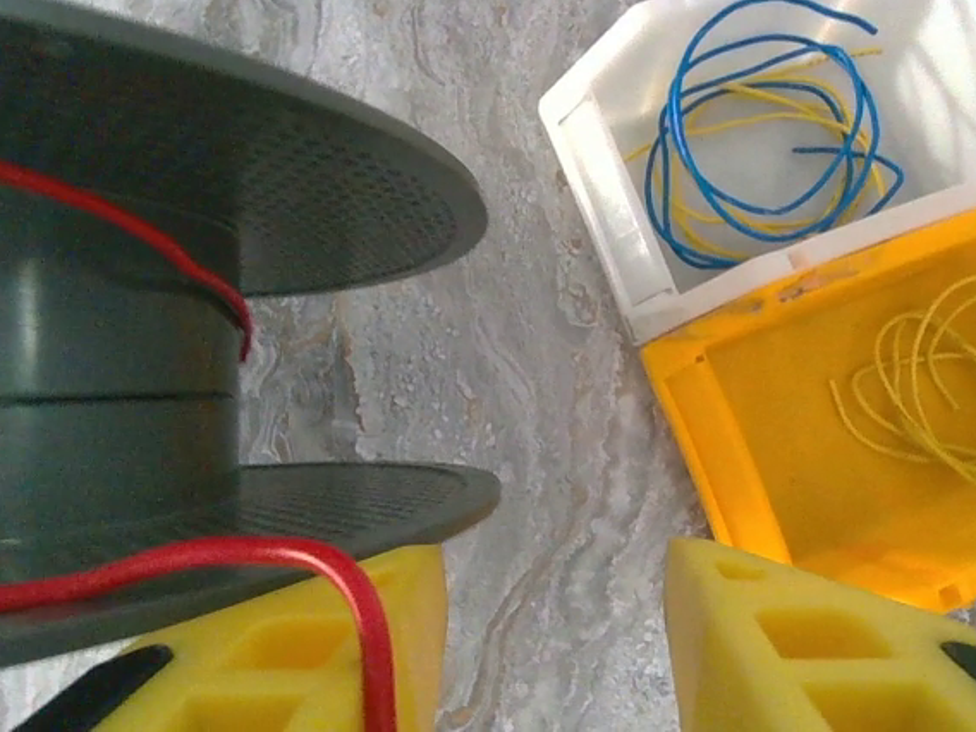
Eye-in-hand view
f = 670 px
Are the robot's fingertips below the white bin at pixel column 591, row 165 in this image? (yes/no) yes
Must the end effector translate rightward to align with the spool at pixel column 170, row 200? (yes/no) no
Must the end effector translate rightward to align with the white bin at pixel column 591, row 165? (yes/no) yes
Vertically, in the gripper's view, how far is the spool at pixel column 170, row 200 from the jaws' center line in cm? 3.9 centimeters up
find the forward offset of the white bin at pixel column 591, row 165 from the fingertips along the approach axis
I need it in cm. approximately 22.2 centimeters
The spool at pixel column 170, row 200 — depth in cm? approximately 12.6 centimeters
